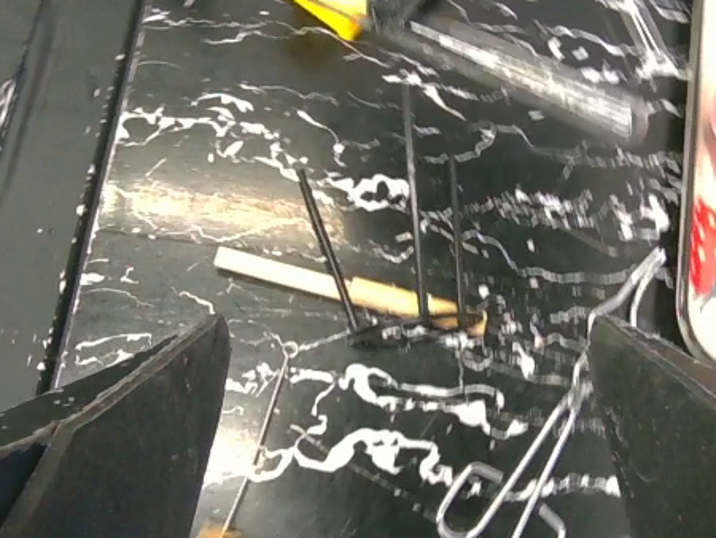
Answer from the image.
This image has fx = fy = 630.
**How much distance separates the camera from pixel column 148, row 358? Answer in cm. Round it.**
About 12 cm

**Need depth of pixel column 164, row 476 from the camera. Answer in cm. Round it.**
About 12 cm

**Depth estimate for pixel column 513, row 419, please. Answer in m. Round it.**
About 0.40 m

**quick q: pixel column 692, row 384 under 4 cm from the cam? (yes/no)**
No

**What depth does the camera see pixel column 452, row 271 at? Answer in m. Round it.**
About 0.42 m

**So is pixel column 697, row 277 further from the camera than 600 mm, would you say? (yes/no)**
No

